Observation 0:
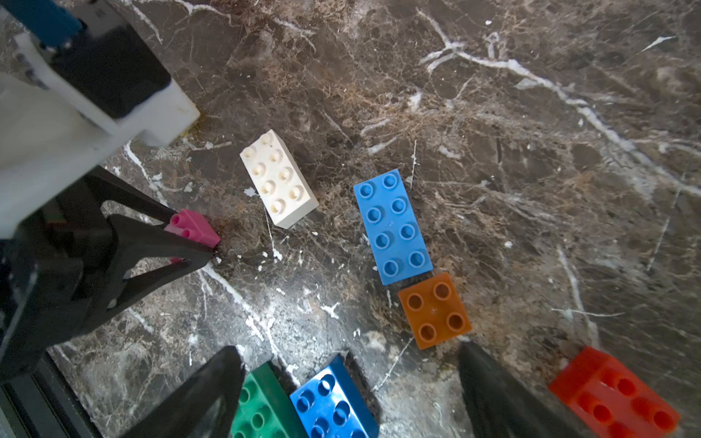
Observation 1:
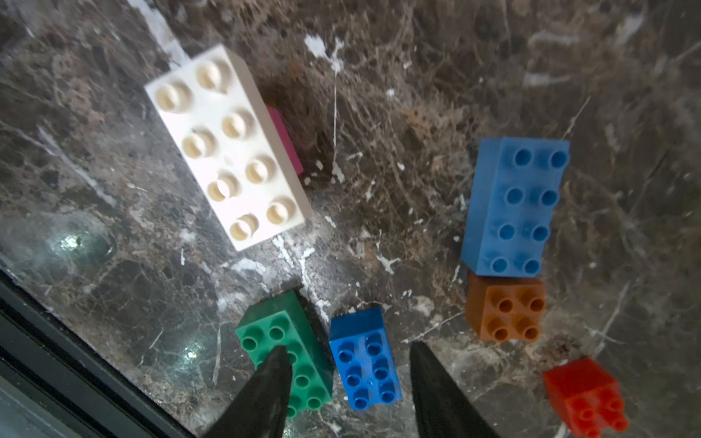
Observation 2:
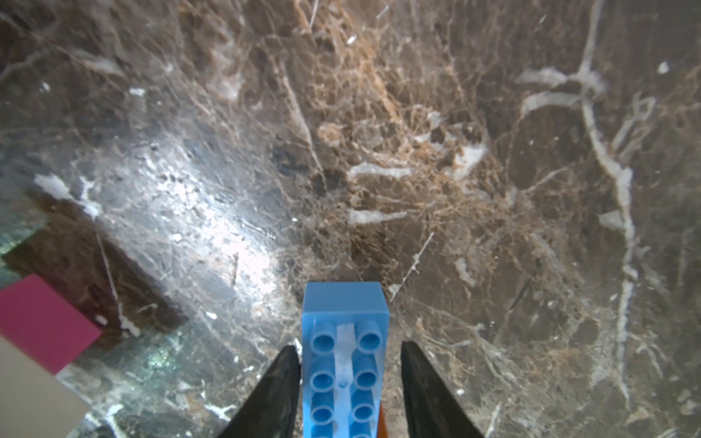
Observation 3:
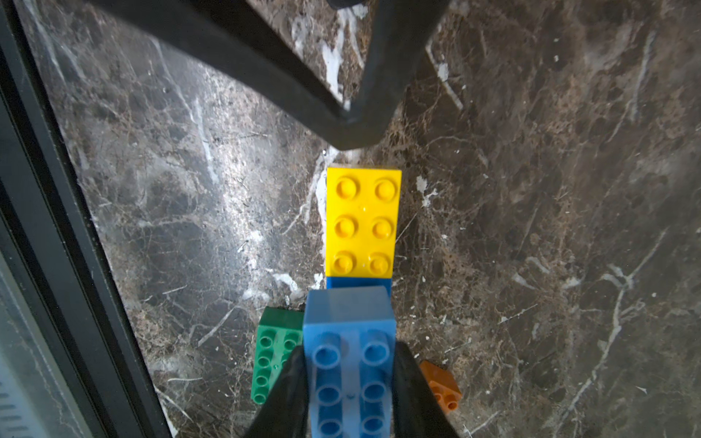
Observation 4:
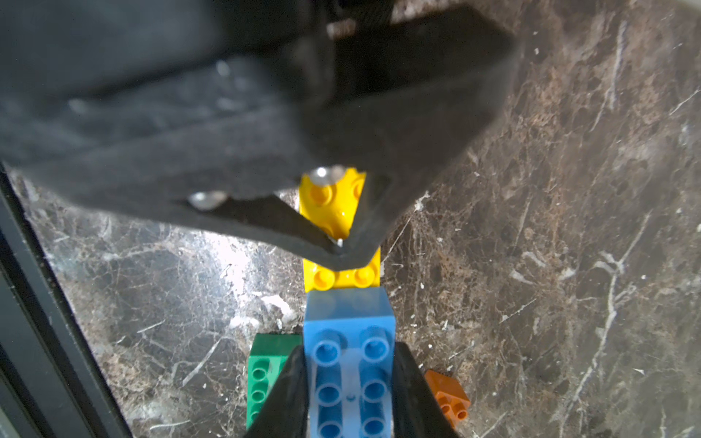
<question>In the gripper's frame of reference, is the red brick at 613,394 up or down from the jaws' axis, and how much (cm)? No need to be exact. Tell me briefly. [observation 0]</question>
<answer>About 3 centimeters down.</answer>
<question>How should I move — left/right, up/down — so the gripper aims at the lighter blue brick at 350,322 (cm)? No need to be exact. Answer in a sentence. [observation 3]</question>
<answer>I'd say 0 centimeters left and 2 centimeters up.</answer>
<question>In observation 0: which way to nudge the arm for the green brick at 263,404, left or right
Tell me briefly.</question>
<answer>Going by the photo, left.</answer>
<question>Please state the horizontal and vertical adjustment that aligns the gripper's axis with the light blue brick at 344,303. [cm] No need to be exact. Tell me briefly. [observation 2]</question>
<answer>0 centimeters left and 2 centimeters up in the tool frame.</answer>
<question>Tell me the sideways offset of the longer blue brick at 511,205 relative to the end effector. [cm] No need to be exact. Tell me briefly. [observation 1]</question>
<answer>7 centimeters right.</answer>
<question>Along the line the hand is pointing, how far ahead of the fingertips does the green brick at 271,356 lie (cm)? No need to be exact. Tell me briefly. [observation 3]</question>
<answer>5 centimeters forward.</answer>
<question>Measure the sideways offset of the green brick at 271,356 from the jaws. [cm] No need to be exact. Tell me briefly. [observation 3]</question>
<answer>Something like 6 centimeters left.</answer>
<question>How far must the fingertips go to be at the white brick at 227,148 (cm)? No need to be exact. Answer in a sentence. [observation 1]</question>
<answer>The gap is 9 centimeters.</answer>
